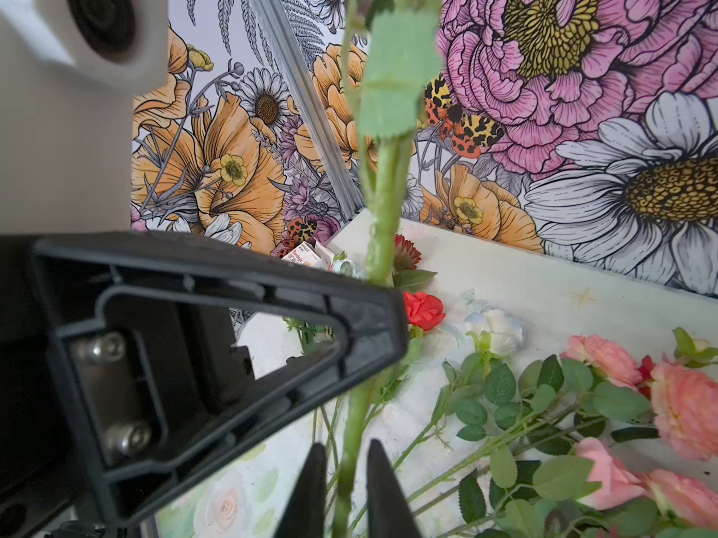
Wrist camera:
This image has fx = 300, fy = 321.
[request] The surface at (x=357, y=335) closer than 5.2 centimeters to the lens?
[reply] no
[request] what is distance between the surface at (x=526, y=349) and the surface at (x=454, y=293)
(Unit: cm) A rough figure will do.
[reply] 14 centimeters
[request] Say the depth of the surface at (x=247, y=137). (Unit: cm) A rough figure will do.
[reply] 63 centimeters
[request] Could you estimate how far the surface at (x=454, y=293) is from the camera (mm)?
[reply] 535 millimeters
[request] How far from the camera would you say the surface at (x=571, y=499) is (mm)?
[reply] 287 millimeters
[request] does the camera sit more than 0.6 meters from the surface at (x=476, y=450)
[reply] no
